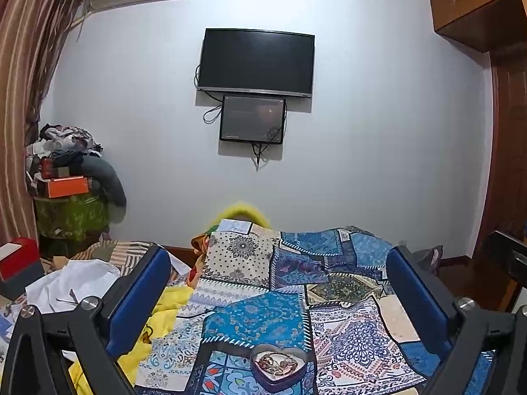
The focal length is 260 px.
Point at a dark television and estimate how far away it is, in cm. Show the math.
Position in the image: (248, 118)
Edges: (221, 117), (284, 122)
Apparent size = √((284 − 221)² + (122 − 117)²) = 63 px
Real size ≈ 39.7 cm
Depth = focal length × real size / apparent size = 260 × 39.7 / 63 = 163.8 cm
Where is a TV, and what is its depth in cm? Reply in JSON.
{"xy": [248, 61], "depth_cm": 155.0}
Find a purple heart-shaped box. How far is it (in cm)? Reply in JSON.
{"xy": [271, 383], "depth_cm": 31.1}
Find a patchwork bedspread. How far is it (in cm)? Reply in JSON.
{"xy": [314, 292], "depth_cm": 67.5}
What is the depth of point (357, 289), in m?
0.698
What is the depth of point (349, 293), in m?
0.674
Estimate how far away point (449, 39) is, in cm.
169.9
